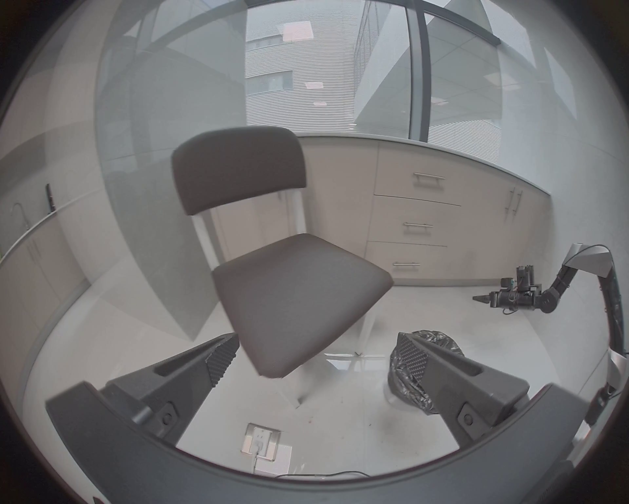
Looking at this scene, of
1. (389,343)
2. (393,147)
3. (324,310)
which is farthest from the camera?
(389,343)

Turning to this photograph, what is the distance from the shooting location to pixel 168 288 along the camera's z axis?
533 mm

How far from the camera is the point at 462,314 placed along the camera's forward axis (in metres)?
0.761

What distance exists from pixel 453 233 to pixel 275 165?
870 millimetres

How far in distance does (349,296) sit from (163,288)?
26.42 inches

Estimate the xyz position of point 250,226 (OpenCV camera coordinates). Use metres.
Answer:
(-0.318, -0.129, 0.806)

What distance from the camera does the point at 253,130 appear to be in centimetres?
39.0

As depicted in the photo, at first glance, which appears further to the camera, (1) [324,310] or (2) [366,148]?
(2) [366,148]

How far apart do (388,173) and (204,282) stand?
989mm

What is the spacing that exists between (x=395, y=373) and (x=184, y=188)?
705mm

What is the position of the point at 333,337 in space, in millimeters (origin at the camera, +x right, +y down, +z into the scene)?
(34, 154, 287)

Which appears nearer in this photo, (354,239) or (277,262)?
(277,262)

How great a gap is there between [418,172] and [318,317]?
680mm

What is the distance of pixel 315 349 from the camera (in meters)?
0.263

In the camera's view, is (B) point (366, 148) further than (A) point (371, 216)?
No

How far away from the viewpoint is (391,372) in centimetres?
38.4

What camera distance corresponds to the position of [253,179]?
436 millimetres

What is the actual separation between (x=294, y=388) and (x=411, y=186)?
3.060 ft

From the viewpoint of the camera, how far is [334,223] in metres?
0.766

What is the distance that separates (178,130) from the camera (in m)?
0.467

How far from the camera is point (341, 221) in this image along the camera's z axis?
0.757 m

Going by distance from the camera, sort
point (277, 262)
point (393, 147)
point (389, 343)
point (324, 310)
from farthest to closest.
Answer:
1. point (389, 343)
2. point (393, 147)
3. point (277, 262)
4. point (324, 310)

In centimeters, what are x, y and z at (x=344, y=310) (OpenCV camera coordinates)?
(5.7, 11.3, 32.0)
